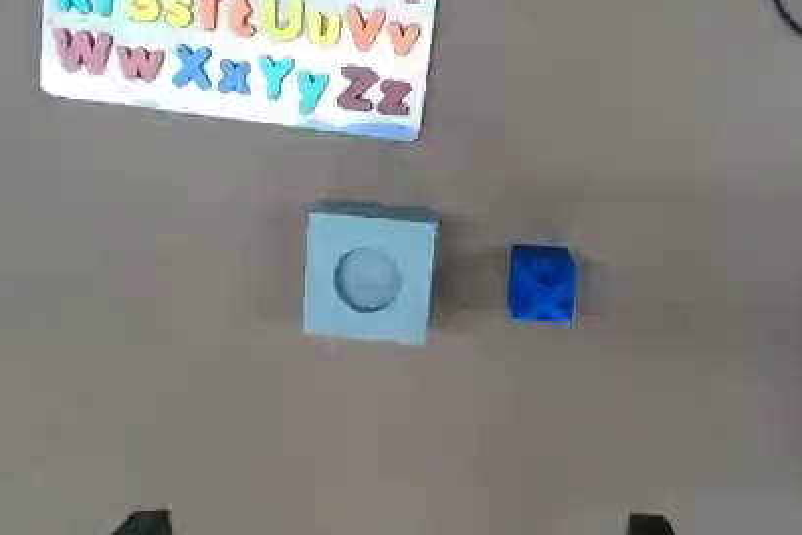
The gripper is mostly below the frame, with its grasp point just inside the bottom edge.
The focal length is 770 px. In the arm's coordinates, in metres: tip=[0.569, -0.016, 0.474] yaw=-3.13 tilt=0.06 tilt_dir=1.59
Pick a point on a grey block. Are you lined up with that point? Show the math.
Grey block: at (371, 272)
Where the gripper would land: (444, 227)
Error right in the picture ≈ -0.052 m
Error up in the picture ≈ -0.023 m
Picture right, in the arm's axes = (cos(yaw), sin(yaw)) = (cos(-3.13), sin(-3.13)) = (-1.000, -0.012)
Picture up, in the arm's axes = (-sin(yaw), cos(yaw)) = (0.012, -1.000)
Move = error right × picture right + error up × picture up = -0.052 × (-1.000, -0.012) + (-0.023) × (0.012, -1.000) = (0.052, 0.024) m
Target = tip + move = (0.569, -0.016) + (0.052, 0.024) = (0.621, 0.008) m
Length of the move = √(0.052² + 0.024²) = 0.057 m
Lined up (within 0.02 m)? 0.057 ≥ 0.02, so no
